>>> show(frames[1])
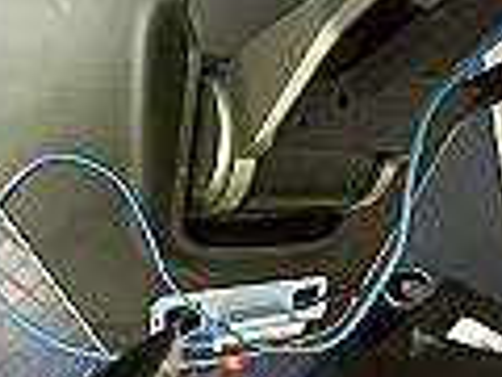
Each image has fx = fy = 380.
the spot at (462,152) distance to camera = 1.105 meters.
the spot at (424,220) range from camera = 1.103 meters.
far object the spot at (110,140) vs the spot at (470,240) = The spot at (470,240).
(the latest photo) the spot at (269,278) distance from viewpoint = 0.417 meters.
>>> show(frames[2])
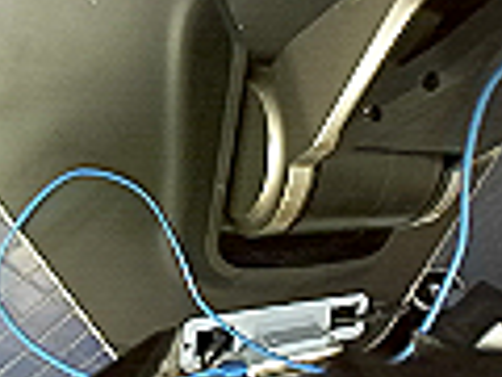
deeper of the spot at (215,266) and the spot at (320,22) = The spot at (215,266).
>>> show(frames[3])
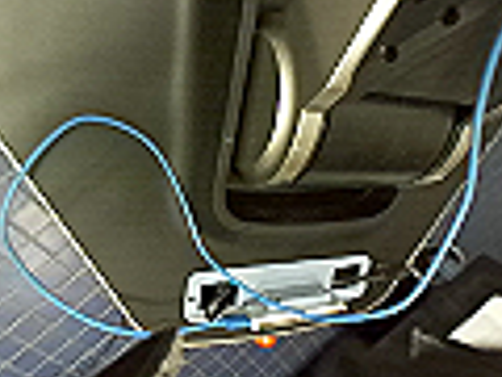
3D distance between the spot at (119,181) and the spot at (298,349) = 0.831 meters.
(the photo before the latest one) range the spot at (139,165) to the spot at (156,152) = 0.016 meters.
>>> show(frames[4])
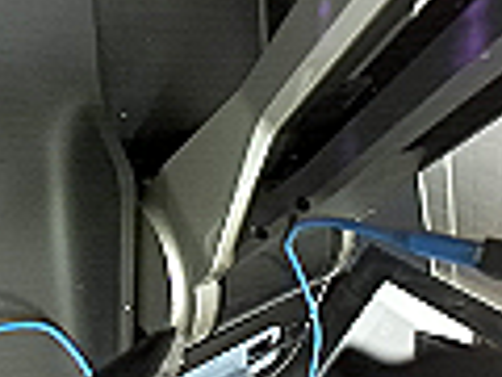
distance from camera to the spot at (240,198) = 0.202 meters.
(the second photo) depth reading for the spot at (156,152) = 0.281 meters.
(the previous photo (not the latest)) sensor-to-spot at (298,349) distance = 0.961 meters.
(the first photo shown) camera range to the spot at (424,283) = 1.035 meters.
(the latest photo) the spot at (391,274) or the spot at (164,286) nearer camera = The spot at (164,286).
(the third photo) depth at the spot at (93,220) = 0.276 meters.
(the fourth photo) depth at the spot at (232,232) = 0.209 meters.
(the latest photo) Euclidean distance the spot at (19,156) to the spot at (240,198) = 0.141 meters.
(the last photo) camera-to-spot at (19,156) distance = 0.221 meters.
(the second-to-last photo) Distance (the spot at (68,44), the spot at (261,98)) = 0.133 meters.
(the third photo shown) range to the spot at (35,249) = 0.581 meters.
